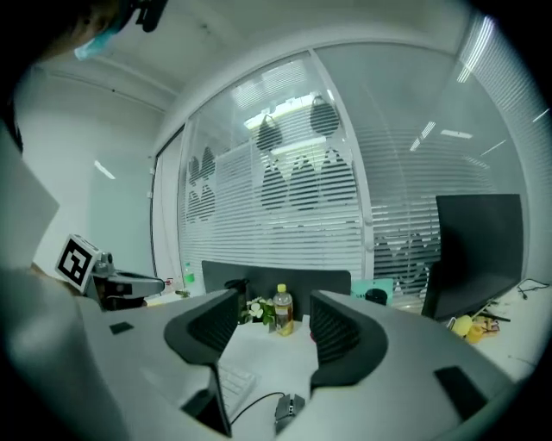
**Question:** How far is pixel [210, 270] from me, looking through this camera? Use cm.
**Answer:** Roughly 66.7 cm from the viewpoint.

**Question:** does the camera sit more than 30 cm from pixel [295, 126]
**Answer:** Yes

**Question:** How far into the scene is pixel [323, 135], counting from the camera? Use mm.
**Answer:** Somewhere near 495 mm.

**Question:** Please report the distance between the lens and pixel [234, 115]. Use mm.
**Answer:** Approximately 713 mm.

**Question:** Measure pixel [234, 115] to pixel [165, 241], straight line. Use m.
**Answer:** ~1.623 m

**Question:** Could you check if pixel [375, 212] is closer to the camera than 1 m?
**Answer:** Yes

